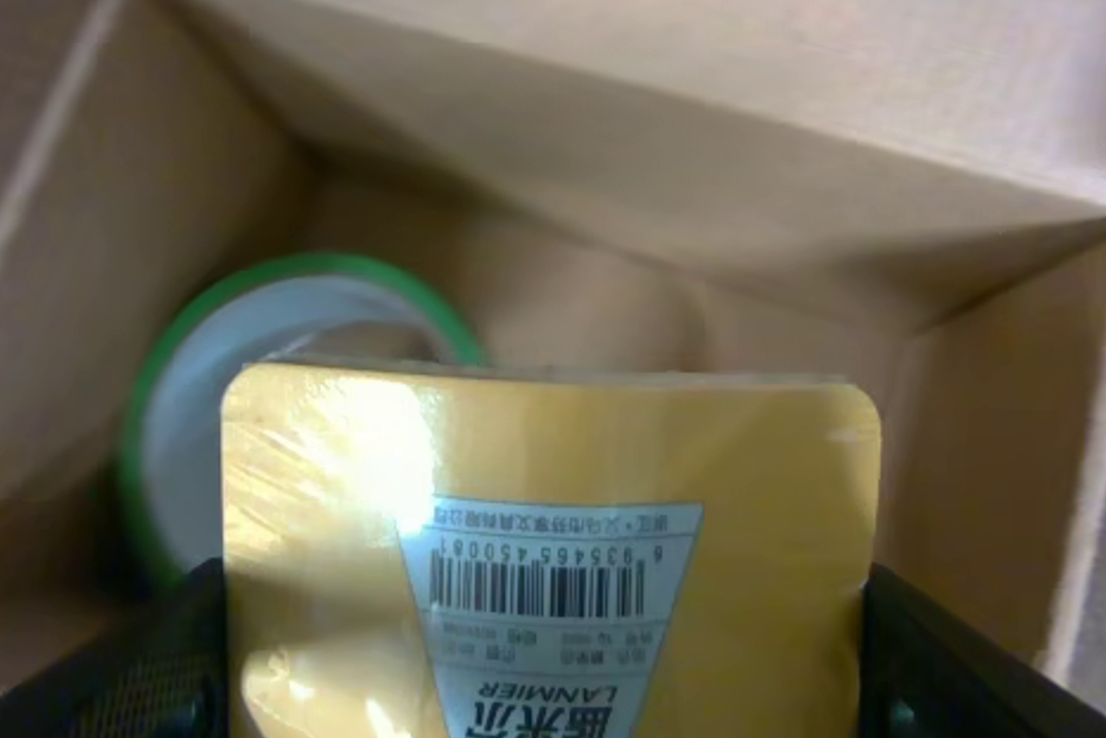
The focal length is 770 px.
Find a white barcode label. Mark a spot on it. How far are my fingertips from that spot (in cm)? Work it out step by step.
Where the fingertips would meet: pixel (544, 599), depth ≈ 9.5 cm
White barcode label: pixel (544, 580), depth ≈ 7.3 cm
Forward = object depth - fingertip depth = 7.3 - 9.5 = -2.2 cm
Right of the fingertips ≈ 0.0 cm
Down from the fingertips ≈ -1.0 cm
Total distance = √(forward² + right² + down²) = √((-2.2)² + 0.0² + (-1.0)²) = 2.4 cm
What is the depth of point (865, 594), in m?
0.084
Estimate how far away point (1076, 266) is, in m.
0.132
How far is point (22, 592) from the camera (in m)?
0.164
